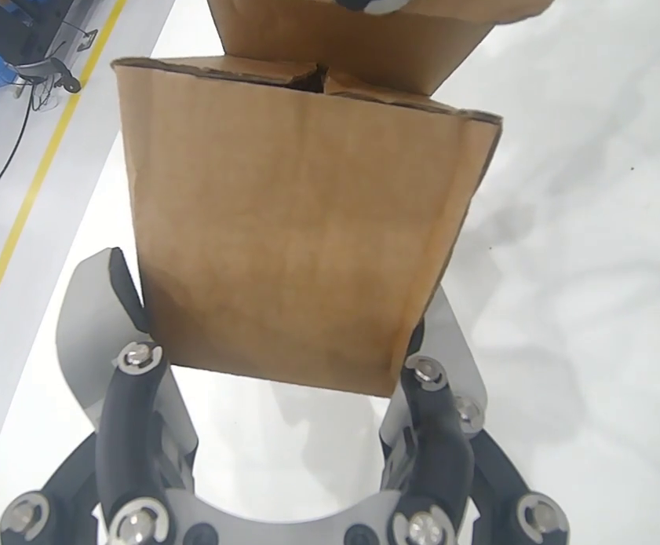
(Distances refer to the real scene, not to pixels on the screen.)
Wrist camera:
(1) Please give distance of point (62, 252) from point (417, 331). Answer in a sentence.
Solution: The actual distance between point (62, 252) and point (417, 331) is close to 1619mm.
(2) The carton at (297, 235) is less than 40mm from camera, true? Answer yes or no.
Solution: no
(3) What is the direct line distance between point (229, 205) and the carton at (297, 235)? Answer in a sentence.
Solution: The Euclidean distance from point (229, 205) to the carton at (297, 235) measures 19mm.
(4) Is point (417, 331) or point (43, 45) the nearer one? Answer in a sentence.
Solution: Of point (417, 331) and point (43, 45), the shallower in depth is point (417, 331).
